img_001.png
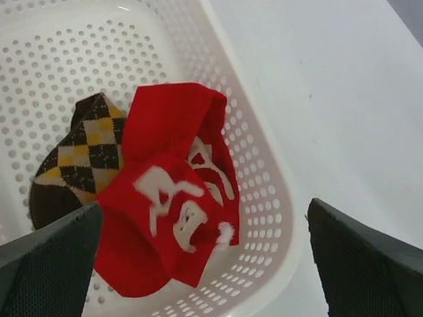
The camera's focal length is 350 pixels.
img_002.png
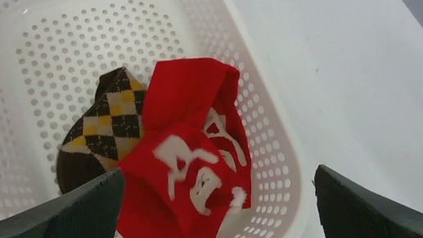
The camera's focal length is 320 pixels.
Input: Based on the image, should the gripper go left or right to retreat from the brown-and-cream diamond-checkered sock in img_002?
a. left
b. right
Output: b. right
